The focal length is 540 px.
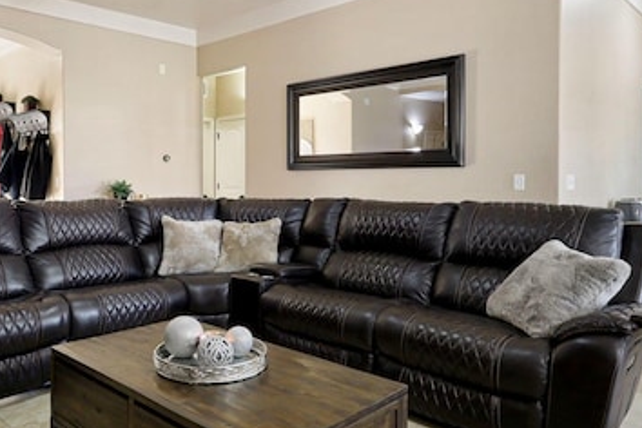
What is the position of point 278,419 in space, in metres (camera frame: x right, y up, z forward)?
(-0.13, -0.58, 1.54)

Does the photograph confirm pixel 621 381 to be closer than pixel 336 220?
Yes

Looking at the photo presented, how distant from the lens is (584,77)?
14.1 feet

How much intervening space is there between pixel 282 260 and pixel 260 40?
2904 millimetres

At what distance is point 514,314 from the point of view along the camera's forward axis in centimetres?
260

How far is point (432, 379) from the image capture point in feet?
8.39

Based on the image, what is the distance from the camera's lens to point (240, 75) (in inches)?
283

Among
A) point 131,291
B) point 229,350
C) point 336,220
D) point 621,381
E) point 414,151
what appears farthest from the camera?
point 414,151

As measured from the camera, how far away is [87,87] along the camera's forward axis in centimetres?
529

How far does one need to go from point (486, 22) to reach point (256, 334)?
2.84 m

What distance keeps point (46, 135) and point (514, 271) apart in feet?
16.4

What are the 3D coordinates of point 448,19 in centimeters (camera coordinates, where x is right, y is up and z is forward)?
(99, 155, 434)

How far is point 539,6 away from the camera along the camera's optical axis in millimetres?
3894

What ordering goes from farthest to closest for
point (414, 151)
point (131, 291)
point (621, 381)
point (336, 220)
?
point (414, 151) > point (336, 220) > point (131, 291) > point (621, 381)

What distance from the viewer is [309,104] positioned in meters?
5.36

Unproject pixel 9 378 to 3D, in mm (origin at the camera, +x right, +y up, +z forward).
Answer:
(-1575, -829, 2587)

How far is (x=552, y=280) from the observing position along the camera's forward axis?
8.39 ft

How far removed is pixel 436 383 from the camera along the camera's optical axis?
2541 millimetres

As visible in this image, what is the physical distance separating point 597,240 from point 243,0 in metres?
4.10

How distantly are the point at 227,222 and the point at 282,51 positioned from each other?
2.30 m

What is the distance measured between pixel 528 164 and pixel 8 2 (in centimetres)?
470
